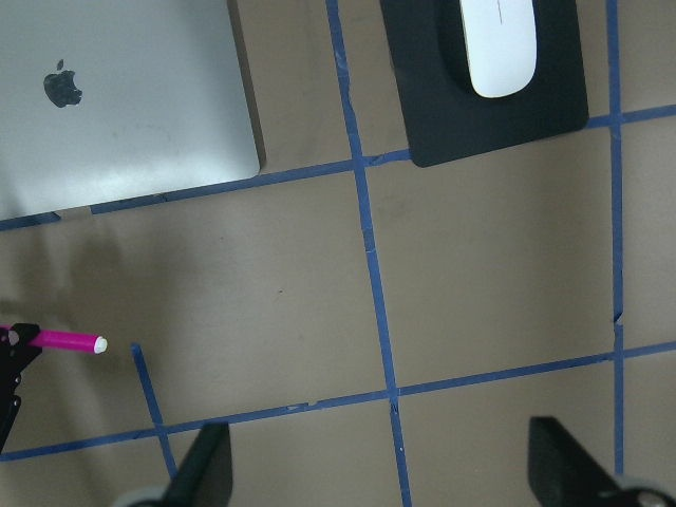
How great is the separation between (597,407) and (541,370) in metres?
0.080

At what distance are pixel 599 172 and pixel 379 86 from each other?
0.222 meters

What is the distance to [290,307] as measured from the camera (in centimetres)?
48.5

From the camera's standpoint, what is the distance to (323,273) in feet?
1.566

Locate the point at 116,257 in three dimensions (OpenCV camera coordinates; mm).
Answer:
(-212, 3, 466)

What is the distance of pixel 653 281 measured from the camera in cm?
49.1

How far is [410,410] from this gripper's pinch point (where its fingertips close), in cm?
38.0

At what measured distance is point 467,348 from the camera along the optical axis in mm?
503

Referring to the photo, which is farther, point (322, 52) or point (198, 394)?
point (198, 394)

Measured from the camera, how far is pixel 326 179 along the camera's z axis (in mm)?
454

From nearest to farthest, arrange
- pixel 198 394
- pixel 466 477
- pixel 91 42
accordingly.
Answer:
1. pixel 91 42
2. pixel 198 394
3. pixel 466 477

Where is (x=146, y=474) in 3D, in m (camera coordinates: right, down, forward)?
(-0.209, 0.239, 0.529)

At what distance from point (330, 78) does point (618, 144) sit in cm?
27.3

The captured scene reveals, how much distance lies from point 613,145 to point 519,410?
11.17 inches

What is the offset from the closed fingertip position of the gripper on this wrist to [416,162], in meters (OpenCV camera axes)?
(0.059, -0.142, 0.292)

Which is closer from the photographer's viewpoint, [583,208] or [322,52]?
[322,52]

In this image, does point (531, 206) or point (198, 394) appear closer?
point (531, 206)

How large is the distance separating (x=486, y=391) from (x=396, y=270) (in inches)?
6.53

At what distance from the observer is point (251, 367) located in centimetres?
50.0

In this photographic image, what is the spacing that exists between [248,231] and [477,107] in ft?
0.783

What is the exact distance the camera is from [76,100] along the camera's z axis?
1.393ft

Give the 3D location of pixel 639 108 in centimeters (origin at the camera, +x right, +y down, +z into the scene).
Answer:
(27.4, -13.3, 44.7)

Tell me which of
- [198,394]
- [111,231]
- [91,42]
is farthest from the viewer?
[198,394]

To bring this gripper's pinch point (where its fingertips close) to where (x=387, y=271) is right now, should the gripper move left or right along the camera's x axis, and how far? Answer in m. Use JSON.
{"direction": "right", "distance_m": 0.034}

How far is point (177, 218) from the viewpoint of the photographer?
1.504ft

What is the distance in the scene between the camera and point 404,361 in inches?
19.86

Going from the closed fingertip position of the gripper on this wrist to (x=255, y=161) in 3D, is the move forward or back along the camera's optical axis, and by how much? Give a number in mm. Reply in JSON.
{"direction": "forward", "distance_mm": 280}
